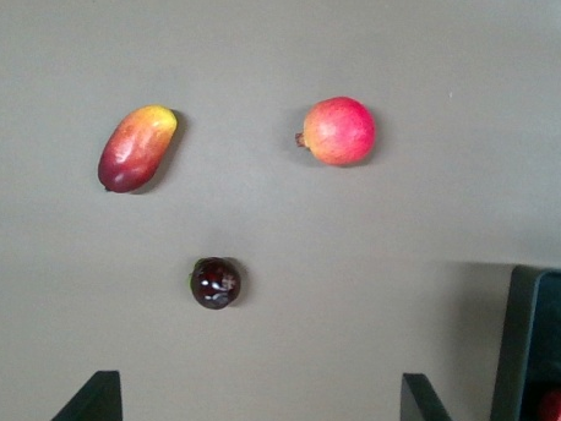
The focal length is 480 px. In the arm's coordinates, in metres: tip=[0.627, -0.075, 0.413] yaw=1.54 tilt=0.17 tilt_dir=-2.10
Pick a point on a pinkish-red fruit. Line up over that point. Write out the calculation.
Pinkish-red fruit: pixel (339, 127)
Where the gripper would land: (335, 266)
Offset right in the picture ≈ 0.012 m
Offset up in the picture ≈ 0.153 m
Picture right, in the arm's axes = (cos(yaw), sin(yaw)) = (cos(1.54), sin(1.54)) = (0.031, 1.000)
Picture up, in the arm's axes = (-sin(yaw), cos(yaw)) = (-1.000, 0.031)
Move = offset right * picture right + offset up * picture up = 0.012 * (0.031, 1.000) + 0.153 * (-1.000, 0.031) = (-0.153, 0.017) m
Goal = tip + move = (0.627, -0.075) + (-0.153, 0.017) = (0.474, -0.058) m
Distance to move = sqrt((-0.153)^2 + 0.017^2) = 0.154 m
Lined up before moving (within 0.02 m)? 0.154 >= 0.02, so no
